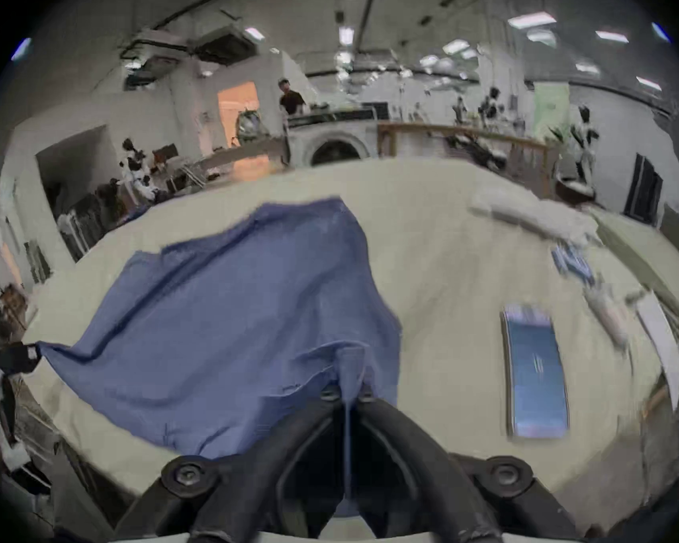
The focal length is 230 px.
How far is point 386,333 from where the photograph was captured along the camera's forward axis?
0.772ft

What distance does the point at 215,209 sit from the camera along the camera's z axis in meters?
0.69

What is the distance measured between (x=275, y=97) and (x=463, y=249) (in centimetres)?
660.6

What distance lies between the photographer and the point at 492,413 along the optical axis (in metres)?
0.15

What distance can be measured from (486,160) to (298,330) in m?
4.42

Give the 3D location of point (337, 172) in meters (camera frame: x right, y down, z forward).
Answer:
(-0.011, -0.377, 0.816)

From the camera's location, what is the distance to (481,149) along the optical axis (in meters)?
3.12

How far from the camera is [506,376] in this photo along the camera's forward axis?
0.566 feet

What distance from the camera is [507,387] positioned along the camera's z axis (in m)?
0.16

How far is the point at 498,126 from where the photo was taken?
277.7cm

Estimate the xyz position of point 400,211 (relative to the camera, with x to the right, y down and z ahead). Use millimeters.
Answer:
(133, -133, 476)

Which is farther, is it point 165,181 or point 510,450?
point 165,181

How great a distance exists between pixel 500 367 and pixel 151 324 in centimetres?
44.4

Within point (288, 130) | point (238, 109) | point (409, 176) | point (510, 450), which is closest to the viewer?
point (510, 450)

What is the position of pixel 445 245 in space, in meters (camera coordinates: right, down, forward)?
(0.180, -0.047, 0.358)

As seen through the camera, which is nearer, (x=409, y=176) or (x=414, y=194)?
(x=414, y=194)

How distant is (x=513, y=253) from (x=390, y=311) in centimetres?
26.2

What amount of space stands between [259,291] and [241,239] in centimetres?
21.8

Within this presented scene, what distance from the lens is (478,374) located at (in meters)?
0.18

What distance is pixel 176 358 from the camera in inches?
7.92

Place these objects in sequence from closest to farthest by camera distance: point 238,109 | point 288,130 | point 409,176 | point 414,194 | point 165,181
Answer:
point 414,194 → point 409,176 → point 288,130 → point 165,181 → point 238,109

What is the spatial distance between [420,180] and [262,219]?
49.6 centimetres

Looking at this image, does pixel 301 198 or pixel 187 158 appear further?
pixel 187 158
